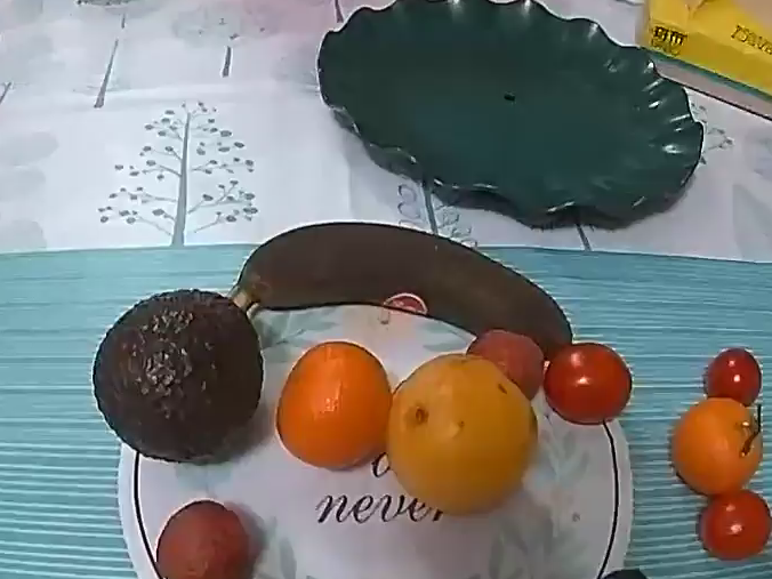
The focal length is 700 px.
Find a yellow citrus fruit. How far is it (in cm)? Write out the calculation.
Location: (461, 424)
Endpoints: (405, 380), (514, 489)
Size in pixels = √((514 − 405)² + (489 − 380)²) = 154 px
Real size ≈ 5.3 cm
Distance = focal length × real size ÷ size in pixels = 700 × 5.3 ÷ 154 = 24.1 cm
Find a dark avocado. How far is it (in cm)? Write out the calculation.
Location: (176, 372)
Endpoints: (177, 290), (177, 460)
Size in pixels = 460 − 290 = 170 px
Real size ≈ 6.0 cm
Distance = focal length × real size ÷ size in pixels = 700 × 6.0 ÷ 170 = 24.7 cm
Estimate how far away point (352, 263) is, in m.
0.29
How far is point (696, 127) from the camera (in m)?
0.36
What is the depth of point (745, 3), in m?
0.39
